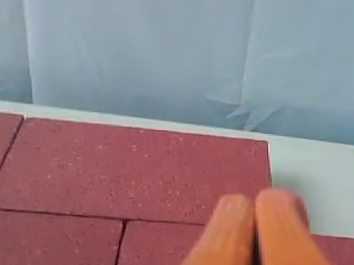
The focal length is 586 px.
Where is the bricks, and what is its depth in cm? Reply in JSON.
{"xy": [132, 166], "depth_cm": 54.0}
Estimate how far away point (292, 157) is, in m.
0.67
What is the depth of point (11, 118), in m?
0.56
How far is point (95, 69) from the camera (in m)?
0.68
